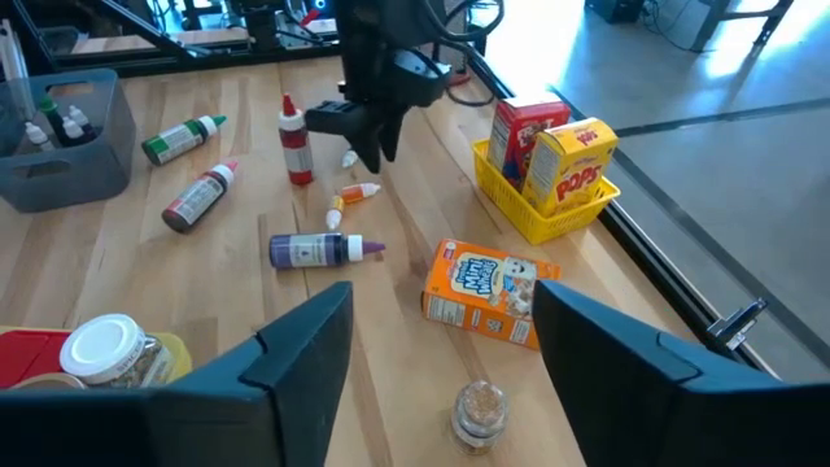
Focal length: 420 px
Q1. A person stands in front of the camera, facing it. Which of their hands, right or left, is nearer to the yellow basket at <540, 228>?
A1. Left.

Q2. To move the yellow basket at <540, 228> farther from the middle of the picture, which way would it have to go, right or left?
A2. Right.

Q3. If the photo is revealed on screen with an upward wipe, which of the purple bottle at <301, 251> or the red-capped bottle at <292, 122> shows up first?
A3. The purple bottle.

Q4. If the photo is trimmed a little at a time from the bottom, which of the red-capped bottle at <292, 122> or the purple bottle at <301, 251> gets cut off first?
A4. The purple bottle.

